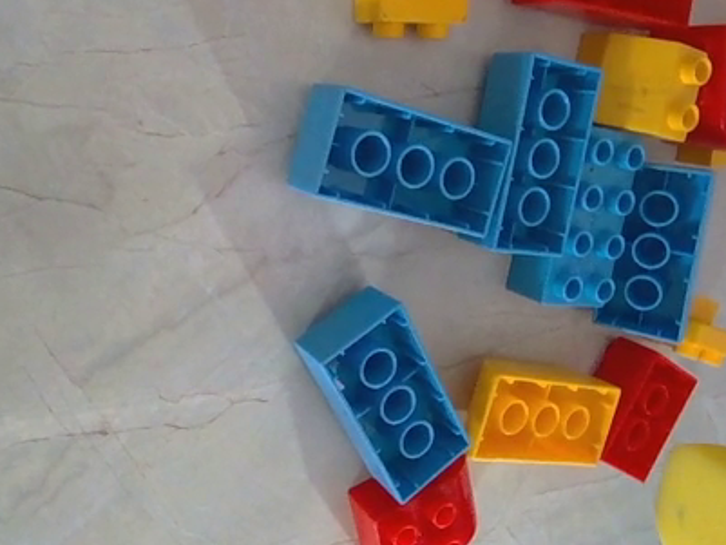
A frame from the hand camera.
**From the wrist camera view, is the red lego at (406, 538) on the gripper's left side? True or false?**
false

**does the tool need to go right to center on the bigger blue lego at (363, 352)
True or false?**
true

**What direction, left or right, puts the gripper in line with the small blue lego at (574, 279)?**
right

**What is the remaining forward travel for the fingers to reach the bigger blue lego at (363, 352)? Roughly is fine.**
about 11 cm

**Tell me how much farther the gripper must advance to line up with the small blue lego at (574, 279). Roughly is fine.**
about 14 cm

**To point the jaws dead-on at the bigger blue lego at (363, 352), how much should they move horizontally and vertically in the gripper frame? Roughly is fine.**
2 cm right and 6 cm down

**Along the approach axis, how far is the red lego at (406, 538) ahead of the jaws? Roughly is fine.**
about 10 cm

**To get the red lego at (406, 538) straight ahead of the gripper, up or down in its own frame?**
down

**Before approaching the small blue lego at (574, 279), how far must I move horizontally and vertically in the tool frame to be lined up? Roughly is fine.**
10 cm right and 6 cm down

